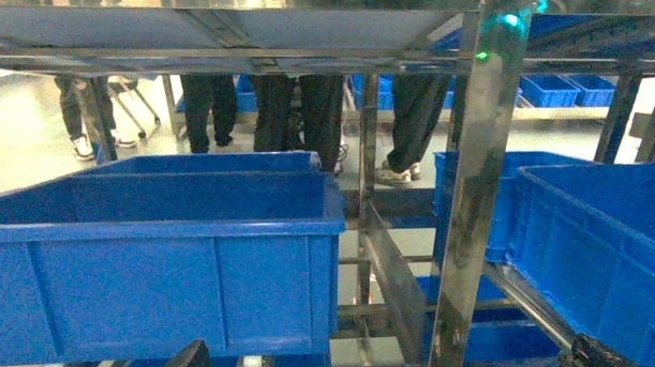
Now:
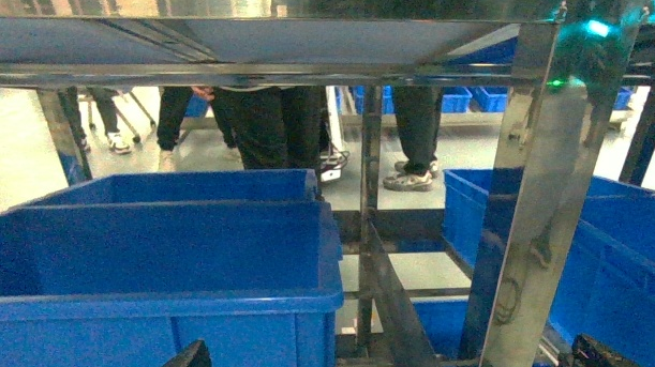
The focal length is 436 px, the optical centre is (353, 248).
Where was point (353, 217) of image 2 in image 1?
[352, 196]
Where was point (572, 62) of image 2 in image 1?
[492, 37]
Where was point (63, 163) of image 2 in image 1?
[93, 143]
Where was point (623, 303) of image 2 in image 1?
[570, 242]
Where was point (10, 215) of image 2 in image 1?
[60, 181]
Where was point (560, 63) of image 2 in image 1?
[483, 40]
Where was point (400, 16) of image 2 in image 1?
[381, 7]
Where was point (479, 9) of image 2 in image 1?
[430, 3]
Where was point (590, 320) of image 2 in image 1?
[547, 262]
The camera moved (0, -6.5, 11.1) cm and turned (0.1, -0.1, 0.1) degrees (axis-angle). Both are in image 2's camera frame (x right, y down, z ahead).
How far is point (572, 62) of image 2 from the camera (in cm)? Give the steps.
In image 1: (492, 37)
Lens distortion: small
With the camera's turn undone = (492, 37) rotated by (-0.1, 0.1, -0.1) degrees = (492, 38)
Disparity in x = 492 − 572 = -80 px
Pixels from centre = 492 − 353 = 139 px
Depth = (focal length × move right − pixels from centre × move ahead) ÷ disparity = (436 × 0 − 139 × 11.1) ÷ (-80) = (0 − 1542.9) ÷ (-80) = -1542.9 ÷ (-80) = 19.3 cm
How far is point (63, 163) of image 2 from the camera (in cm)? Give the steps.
In image 1: (93, 143)
Lens distortion: small
With the camera's turn undone = (93, 143) rotated by (-0.1, 0.1, -0.1) degrees = (94, 144)
Disparity in x = 94 − 63 = 31 px
Pixels from centre = 94 − 353 = -259 px
Depth = (focal length × move right − pixels from centre × move ahead) ÷ disparity = (436 × 0 − (-259) × 11.1) ÷ 31 = (0 − (-2874.9)) ÷ 31 = 2874.9 ÷ 31 = 92.7 cm
